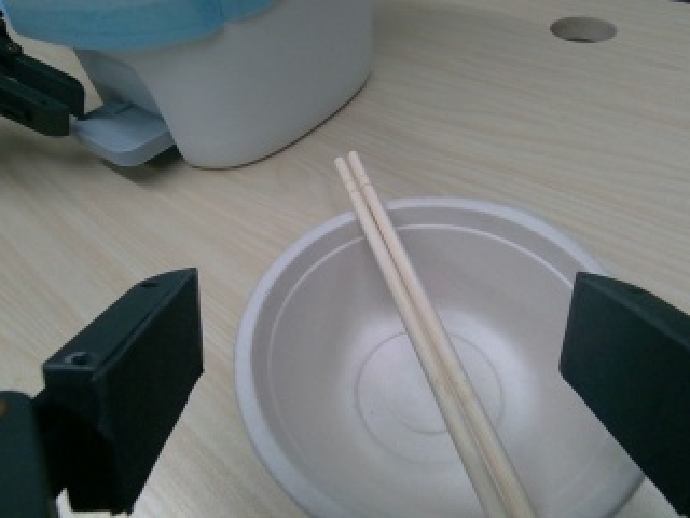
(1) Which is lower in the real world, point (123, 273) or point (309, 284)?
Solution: point (123, 273)
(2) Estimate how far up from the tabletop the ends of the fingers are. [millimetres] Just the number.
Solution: 88
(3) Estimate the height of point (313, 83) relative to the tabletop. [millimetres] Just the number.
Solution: 33
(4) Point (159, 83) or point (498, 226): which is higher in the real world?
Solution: point (159, 83)
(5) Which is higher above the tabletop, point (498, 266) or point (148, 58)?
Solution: point (148, 58)
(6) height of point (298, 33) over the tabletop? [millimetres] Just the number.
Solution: 67
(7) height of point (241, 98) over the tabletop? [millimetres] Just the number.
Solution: 47
